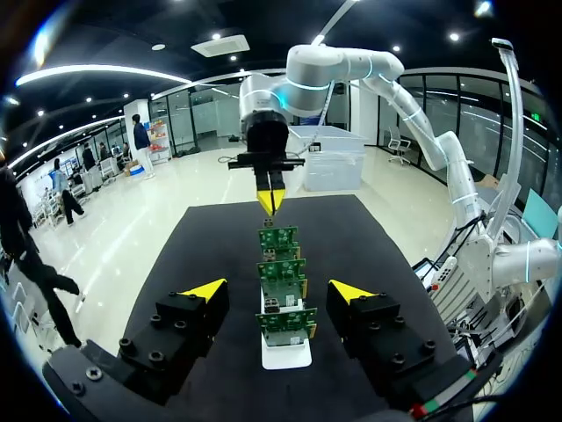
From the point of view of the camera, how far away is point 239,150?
484.1 cm

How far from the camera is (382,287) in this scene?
346 mm

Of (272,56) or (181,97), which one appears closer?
(272,56)

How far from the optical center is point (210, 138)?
507.0 cm

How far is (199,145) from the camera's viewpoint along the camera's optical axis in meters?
5.039

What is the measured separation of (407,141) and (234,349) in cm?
531.7

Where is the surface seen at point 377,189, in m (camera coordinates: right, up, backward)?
(1.499, 0.389, -2.645)

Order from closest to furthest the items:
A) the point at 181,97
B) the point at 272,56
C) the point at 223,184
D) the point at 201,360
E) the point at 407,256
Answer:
1. the point at 201,360
2. the point at 407,256
3. the point at 223,184
4. the point at 272,56
5. the point at 181,97

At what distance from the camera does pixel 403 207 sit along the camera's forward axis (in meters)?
2.149

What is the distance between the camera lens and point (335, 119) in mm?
4845

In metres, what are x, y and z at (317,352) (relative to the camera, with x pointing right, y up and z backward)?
(0.059, -0.234, -0.245)

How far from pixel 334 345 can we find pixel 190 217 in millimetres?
617

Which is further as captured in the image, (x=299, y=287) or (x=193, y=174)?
(x=193, y=174)

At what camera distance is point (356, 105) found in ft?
14.633

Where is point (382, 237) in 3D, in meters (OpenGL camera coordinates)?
(0.300, -0.071, -0.495)

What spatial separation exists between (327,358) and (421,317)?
0.218m

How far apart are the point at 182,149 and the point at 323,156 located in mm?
4996

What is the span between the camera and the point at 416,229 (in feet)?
5.704

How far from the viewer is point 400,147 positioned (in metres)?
3.928

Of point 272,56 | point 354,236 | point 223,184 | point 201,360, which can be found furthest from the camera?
point 272,56

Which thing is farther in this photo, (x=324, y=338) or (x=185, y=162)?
(x=185, y=162)

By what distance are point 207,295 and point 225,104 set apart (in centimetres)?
597.9

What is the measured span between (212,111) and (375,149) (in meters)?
5.248
